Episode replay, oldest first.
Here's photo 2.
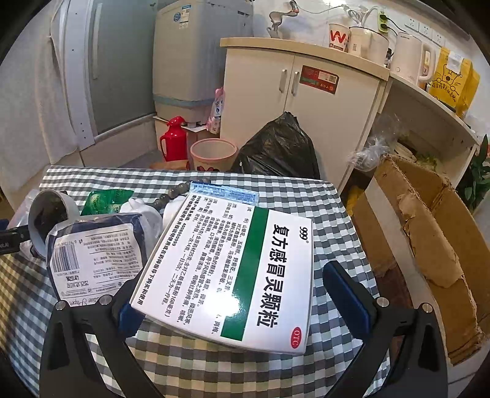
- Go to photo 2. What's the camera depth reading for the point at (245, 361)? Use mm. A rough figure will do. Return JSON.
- {"estimate_mm": 112}
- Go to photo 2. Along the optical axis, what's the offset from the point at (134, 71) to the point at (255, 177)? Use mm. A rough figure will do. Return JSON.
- {"estimate_mm": -536}
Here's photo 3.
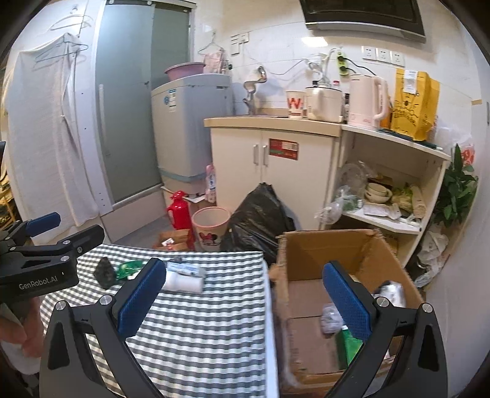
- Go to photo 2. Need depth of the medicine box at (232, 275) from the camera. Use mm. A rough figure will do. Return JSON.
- {"estimate_mm": 79}
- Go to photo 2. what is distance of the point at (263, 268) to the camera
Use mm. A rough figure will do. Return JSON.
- {"estimate_mm": 82}
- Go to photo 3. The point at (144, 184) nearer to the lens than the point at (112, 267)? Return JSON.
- {"estimate": false}
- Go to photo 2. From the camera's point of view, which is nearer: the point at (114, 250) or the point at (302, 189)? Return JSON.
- {"estimate": "point at (114, 250)"}
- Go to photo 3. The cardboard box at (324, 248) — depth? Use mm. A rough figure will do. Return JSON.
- {"estimate_mm": 365}
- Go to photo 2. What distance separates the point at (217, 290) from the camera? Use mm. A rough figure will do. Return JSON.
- {"estimate_mm": 73}
